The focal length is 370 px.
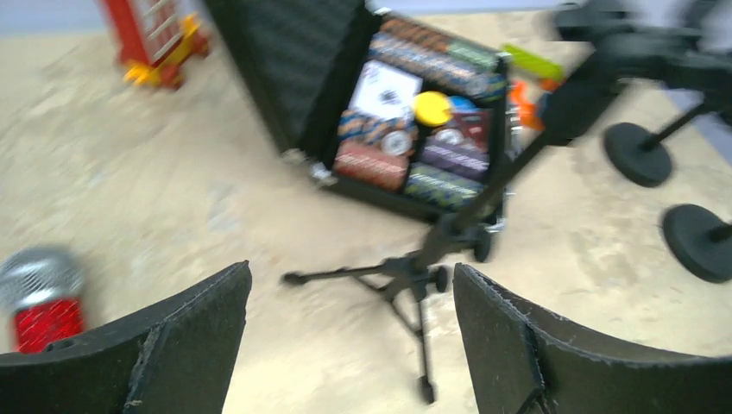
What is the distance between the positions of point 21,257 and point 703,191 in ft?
2.629

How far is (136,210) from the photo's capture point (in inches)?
13.49

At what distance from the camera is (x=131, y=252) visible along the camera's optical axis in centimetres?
32.4

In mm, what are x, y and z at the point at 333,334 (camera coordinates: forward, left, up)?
(330, 34, -111)

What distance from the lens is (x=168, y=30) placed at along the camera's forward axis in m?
0.382

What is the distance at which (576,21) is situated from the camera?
0.410 ft

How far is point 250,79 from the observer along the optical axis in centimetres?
28.2

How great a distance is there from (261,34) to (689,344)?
21.30 inches

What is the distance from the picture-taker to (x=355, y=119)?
395 millimetres

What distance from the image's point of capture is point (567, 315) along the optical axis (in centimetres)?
39.4

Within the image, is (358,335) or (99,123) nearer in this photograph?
(358,335)

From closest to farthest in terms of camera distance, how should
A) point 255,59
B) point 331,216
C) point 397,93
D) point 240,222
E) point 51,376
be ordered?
point 51,376, point 255,59, point 240,222, point 331,216, point 397,93

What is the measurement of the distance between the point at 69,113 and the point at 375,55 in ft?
1.124

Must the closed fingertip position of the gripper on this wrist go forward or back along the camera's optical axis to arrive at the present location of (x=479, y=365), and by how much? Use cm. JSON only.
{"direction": "back", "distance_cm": 3.4}

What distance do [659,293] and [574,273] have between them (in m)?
0.114

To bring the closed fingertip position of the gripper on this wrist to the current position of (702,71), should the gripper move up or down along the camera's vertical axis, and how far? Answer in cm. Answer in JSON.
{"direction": "up", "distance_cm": 6.6}

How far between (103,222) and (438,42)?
1.440 feet

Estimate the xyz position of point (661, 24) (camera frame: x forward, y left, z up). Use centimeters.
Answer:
(65.5, -51.7, 33.2)

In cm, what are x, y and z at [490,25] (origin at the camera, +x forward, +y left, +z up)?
(62.8, -20.3, 31.5)

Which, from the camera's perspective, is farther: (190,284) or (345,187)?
(345,187)

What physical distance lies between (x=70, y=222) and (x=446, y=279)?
33.0 centimetres

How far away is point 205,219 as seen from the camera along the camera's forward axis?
35.4 centimetres

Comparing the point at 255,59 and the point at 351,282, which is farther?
the point at 351,282

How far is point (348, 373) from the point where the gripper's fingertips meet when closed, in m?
0.206

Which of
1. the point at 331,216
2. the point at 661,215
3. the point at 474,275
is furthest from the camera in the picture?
the point at 661,215

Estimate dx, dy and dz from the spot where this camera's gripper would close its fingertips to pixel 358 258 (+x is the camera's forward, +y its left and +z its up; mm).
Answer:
(223, 5, -24)

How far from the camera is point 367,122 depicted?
1.299 ft
